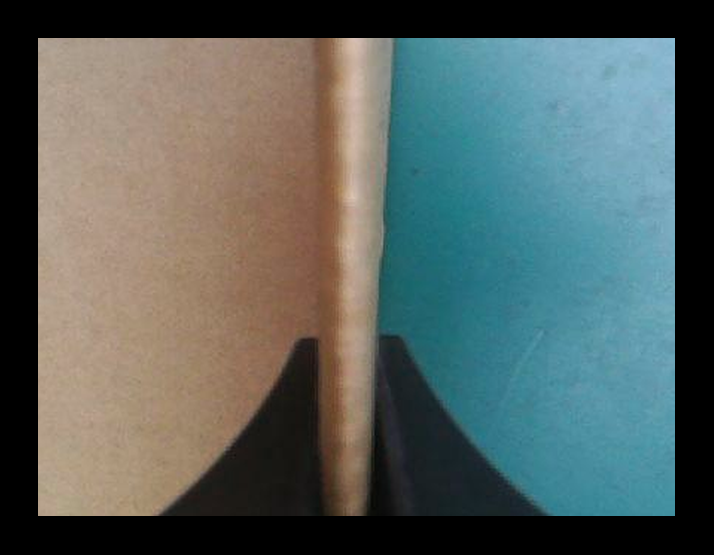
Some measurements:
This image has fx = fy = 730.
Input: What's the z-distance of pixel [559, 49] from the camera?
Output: 16.0 centimetres.
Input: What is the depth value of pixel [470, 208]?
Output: 17.3 centimetres.
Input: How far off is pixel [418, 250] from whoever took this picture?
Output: 17.7 centimetres.
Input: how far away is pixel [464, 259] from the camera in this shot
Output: 17.6 centimetres.
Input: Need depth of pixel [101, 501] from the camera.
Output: 19.3 centimetres.
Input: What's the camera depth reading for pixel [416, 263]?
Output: 17.8 centimetres.
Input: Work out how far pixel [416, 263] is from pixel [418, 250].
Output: 0.3 centimetres.
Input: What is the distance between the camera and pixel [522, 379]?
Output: 18.3 centimetres.
